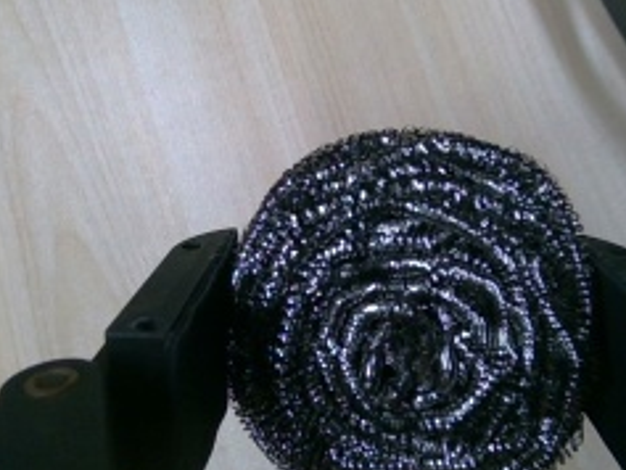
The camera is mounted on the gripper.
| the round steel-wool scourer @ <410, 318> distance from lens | 7 centimetres |
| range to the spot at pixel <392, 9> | 16 centimetres |
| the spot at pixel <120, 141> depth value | 17 centimetres |
